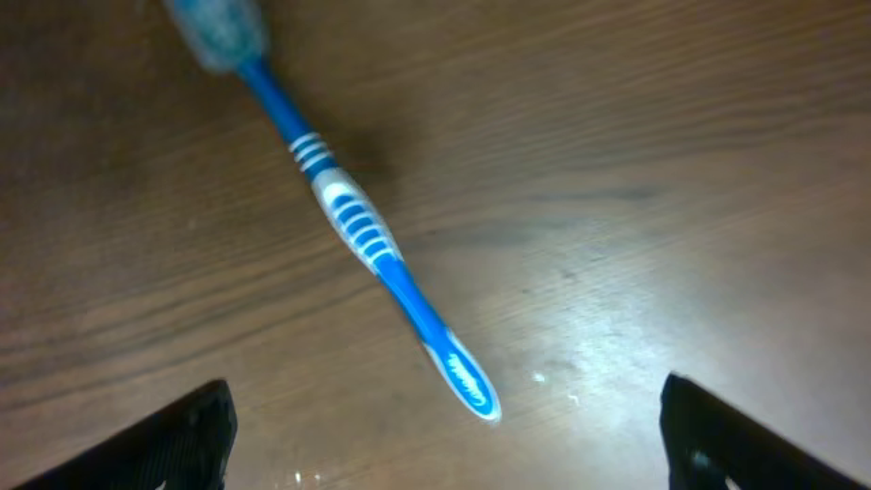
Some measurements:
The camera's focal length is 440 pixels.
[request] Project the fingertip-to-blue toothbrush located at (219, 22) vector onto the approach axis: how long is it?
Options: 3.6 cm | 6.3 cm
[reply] 6.3 cm
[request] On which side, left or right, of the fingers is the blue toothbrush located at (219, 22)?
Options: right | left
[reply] left
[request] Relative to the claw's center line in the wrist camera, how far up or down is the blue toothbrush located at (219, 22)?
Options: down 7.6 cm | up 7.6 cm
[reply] up 7.6 cm
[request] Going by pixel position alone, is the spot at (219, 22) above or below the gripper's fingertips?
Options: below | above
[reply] above
